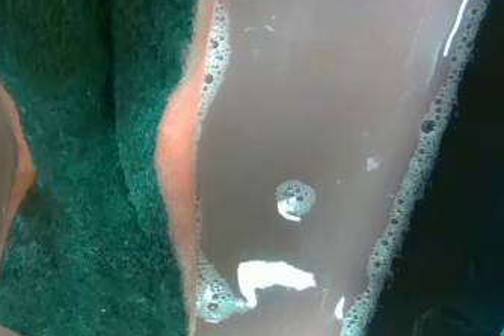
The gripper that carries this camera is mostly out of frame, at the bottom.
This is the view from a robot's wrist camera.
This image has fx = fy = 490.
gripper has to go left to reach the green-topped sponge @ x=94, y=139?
yes
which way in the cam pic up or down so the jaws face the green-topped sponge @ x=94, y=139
Up in the wrist-cam view.
